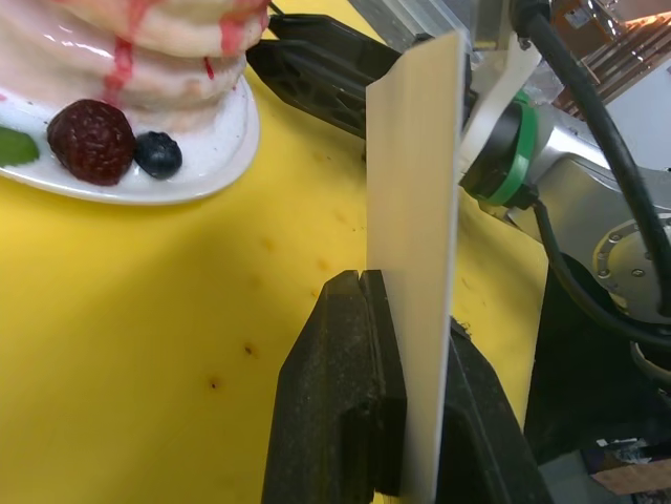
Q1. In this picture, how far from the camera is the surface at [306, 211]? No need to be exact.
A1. Around 17 centimeters.

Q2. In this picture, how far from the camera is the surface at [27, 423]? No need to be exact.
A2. Around 8 centimeters.

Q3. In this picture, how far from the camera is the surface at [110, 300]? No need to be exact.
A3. Around 10 centimeters.

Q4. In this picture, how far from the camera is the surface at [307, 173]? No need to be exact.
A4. Around 19 centimeters.

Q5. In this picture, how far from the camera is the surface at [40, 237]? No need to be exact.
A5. Around 10 centimeters.

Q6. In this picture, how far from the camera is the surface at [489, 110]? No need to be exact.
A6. Around 18 centimeters.

